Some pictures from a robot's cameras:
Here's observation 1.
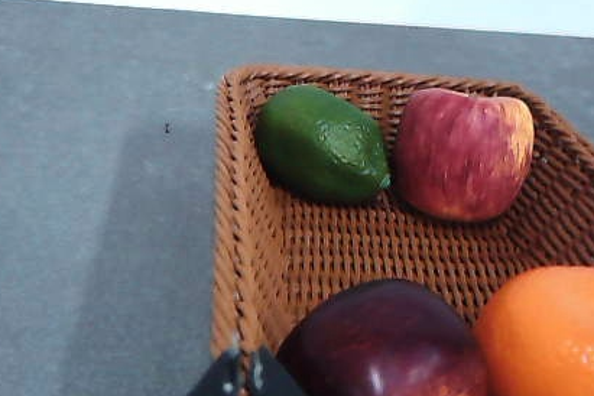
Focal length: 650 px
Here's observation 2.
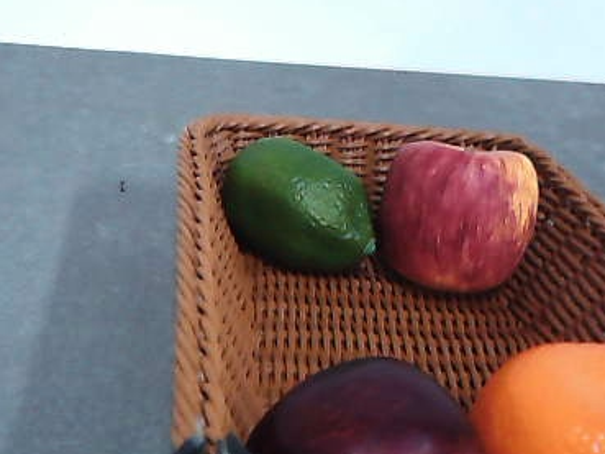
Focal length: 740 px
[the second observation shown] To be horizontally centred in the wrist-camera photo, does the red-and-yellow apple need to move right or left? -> Left.
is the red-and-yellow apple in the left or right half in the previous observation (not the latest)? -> Right.
